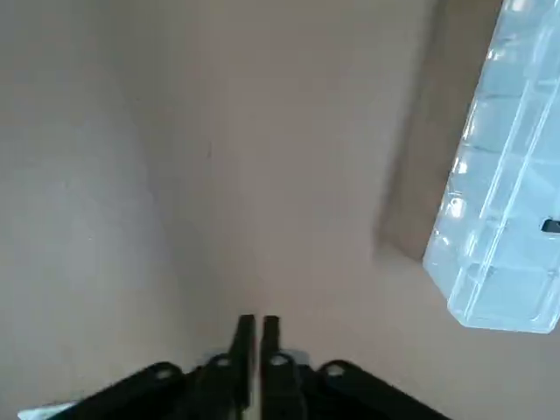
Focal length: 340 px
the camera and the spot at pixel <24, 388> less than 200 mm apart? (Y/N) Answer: N.
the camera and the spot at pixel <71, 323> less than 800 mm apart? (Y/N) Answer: Y.
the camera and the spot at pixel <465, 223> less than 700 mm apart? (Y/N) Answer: Y.
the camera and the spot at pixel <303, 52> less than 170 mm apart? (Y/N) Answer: N.
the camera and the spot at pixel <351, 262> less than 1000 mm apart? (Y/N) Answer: Y.
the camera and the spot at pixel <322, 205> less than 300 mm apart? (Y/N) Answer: N.
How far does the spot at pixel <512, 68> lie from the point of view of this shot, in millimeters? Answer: It's roughly 332 mm from the lens.
